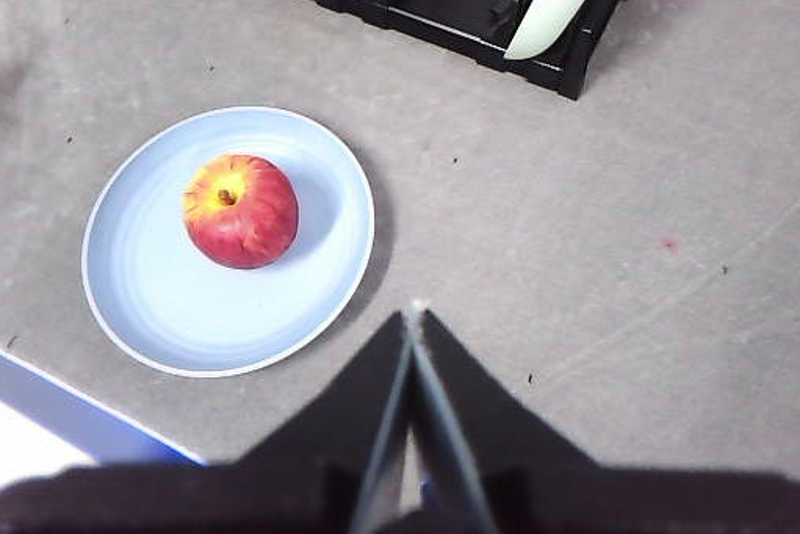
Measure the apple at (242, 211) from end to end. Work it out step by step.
Real size ≈ 7.0 cm
Endpoints: (183, 211), (298, 211)
Size in the image = 298 - 183 = 115 px
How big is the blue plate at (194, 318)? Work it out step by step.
Real size ≈ 19.8 cm
Endpoints: (122, 347), (334, 136)
Size in the image = √((334 - 122)² + (347 - 136)²) = 299 px
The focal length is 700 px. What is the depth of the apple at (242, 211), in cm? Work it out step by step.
Depth = focal length · real size / size in the image = 700 · 7.0 / 115 = 42.6 cm
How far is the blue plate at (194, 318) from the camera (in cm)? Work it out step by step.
Depth = focal length · real size / size in the image = 700 · 19.8 / 299 = 46.4 cm
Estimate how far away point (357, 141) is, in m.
0.53
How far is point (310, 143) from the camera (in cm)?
52.1
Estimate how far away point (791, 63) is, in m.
0.53
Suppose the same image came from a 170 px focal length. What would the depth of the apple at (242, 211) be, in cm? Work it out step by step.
Depth = focal length · real size / size in the image = 170 · 7.0 / 115 = 10.3 cm
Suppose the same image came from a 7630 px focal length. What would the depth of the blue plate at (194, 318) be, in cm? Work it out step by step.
Depth = focal length · real size / size in the image = 7630 · 19.8 / 299 = 505.3 cm
